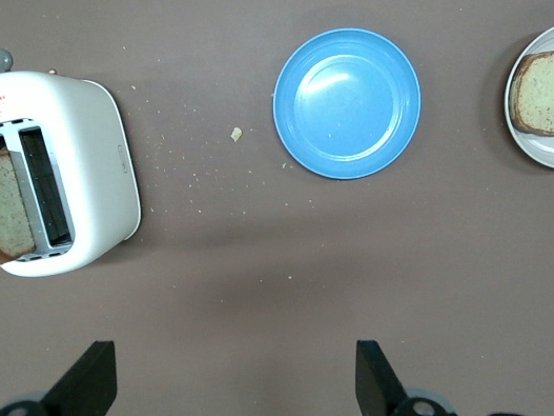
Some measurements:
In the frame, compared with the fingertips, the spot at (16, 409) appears lower.
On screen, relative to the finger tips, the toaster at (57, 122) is higher.
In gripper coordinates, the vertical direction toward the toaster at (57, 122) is up.
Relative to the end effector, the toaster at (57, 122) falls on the left.
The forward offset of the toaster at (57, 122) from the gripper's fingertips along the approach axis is 269 millimeters.
